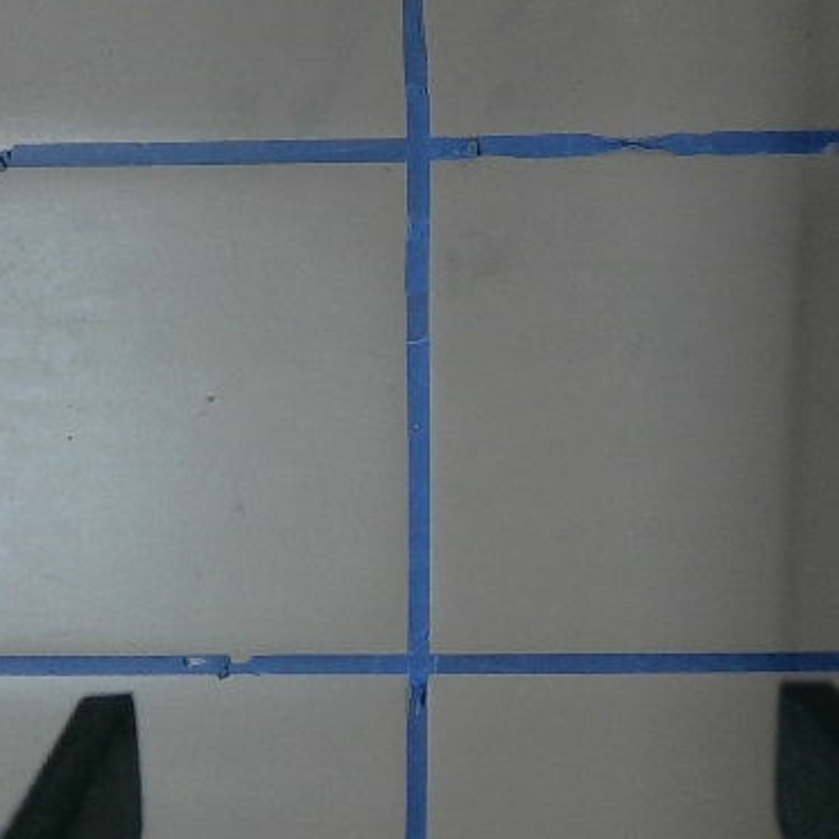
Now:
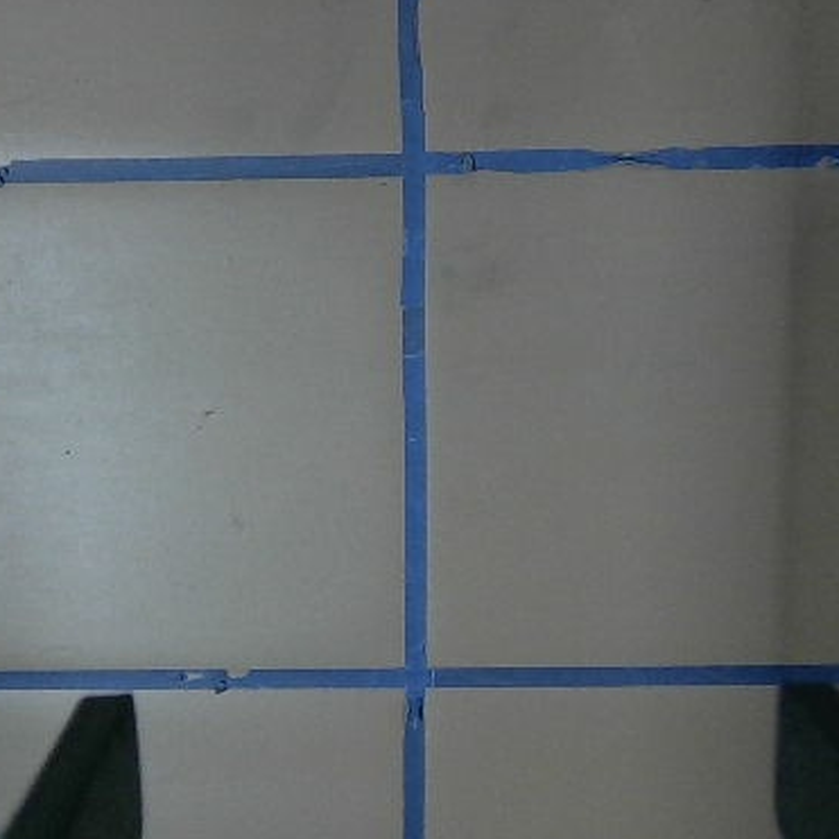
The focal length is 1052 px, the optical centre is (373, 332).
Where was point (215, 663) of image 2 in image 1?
[218, 649]
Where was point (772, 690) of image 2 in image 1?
[774, 682]
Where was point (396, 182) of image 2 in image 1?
[401, 167]
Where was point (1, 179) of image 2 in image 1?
[3, 164]
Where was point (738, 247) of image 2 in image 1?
[744, 233]
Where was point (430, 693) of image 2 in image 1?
[433, 679]
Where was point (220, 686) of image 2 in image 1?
[223, 672]
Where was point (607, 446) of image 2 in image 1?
[611, 433]
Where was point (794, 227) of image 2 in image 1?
[801, 213]
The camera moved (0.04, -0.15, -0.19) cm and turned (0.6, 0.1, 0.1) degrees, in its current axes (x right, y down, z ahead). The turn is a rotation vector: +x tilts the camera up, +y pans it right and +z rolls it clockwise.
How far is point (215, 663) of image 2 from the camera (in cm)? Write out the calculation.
Same point in image 1: (218, 649)
Lens distortion: small
With the camera's turn undone = (218, 649) rotated by (-0.6, -0.1, -0.1) degrees = (216, 661)
Shift in y = 661 - 663 = -2 px, too small to triangulate
Depth by eye ~ 50.0 cm
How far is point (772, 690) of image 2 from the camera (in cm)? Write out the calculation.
Same point in image 1: (774, 682)
Lens distortion: small
With the camera's turn undone = (774, 682) rotated by (-0.6, -0.1, -0.1) degrees = (774, 693)
Shift in y = 693 - 690 = 3 px, too small to triangulate
Depth by eye ~ 49.7 cm
